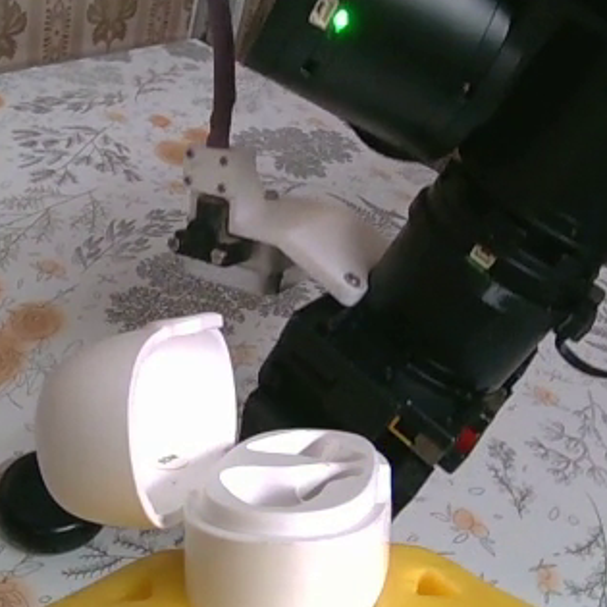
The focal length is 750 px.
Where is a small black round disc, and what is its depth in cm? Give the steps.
Position in the image: (31, 519)
Opposite edges: (2, 475), (69, 549)
Apparent size = √((69 − 2)² + (549 − 475)²) = 100 px
Actual size ≈ 4.3 cm
Depth = focal length × actual size ÷ apparent size = 750 × 4.3 ÷ 100 = 32.2 cm
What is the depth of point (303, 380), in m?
0.24
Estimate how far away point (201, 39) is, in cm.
87.5
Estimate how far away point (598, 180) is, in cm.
19.4
